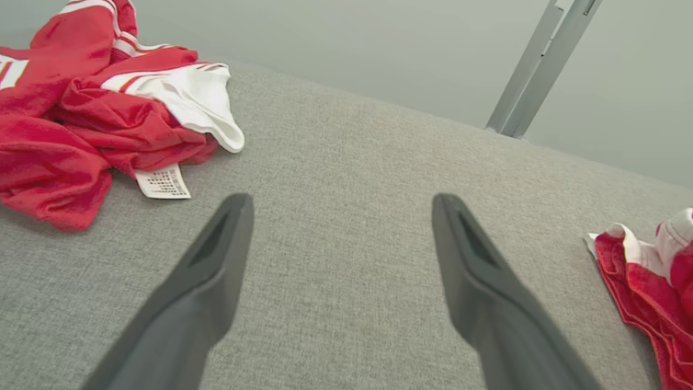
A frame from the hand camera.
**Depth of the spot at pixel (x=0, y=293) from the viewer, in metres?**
0.188 metres

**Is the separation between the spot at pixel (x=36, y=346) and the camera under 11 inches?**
yes

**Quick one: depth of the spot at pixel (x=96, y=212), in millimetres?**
227 millimetres

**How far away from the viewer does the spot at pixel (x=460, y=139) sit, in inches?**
17.1 inches

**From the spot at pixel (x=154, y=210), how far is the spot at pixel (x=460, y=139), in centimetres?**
29.2 centimetres

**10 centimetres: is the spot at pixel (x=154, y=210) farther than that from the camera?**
yes

